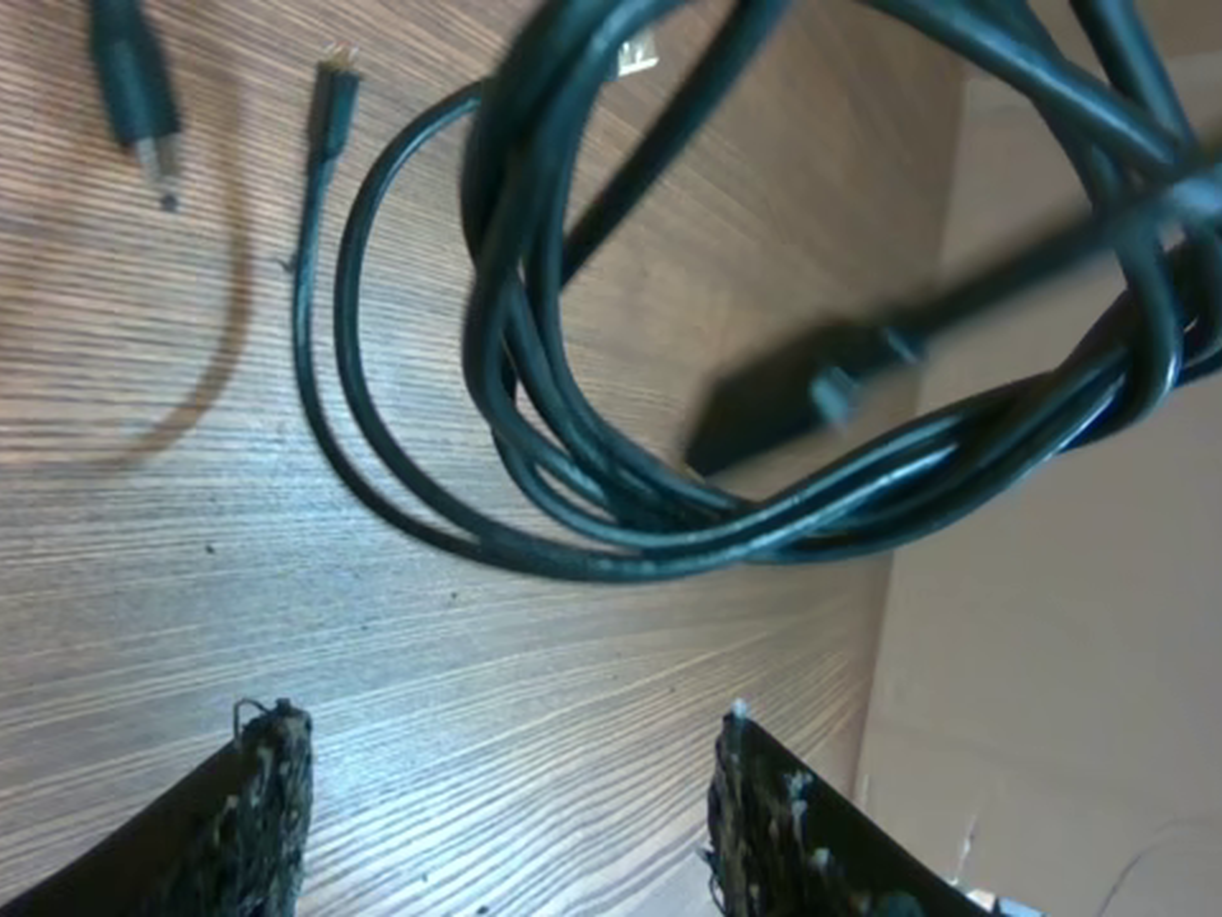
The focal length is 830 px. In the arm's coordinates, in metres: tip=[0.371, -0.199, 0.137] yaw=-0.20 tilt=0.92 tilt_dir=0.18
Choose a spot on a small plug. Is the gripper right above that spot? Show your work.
Small plug: at (128, 54)
Spot straight below the gripper: (10, 536)
Gap right in the picture ~ 0.032 m
Gap up in the picture ~ 0.112 m
Picture right, in the arm's axes = (cos(yaw), sin(yaw)) = (cos(-0.20), sin(-0.20)) = (0.980, -0.199)
Picture up, in the arm's axes = (-sin(yaw), cos(yaw)) = (0.199, 0.980)
Move = gap right * picture right + gap up * picture up = 0.032 * (0.980, -0.199) + 0.112 * (0.199, 0.980) = (0.054, 0.103) m
Target = tip + move = (0.371, -0.199) + (0.054, 0.103) = (0.425, -0.096) m
Length of the move = sqrt(0.054**2 + 0.103**2) = 0.116 m
Lined up (within 0.02 m)? 0.116 >= 0.02, so no
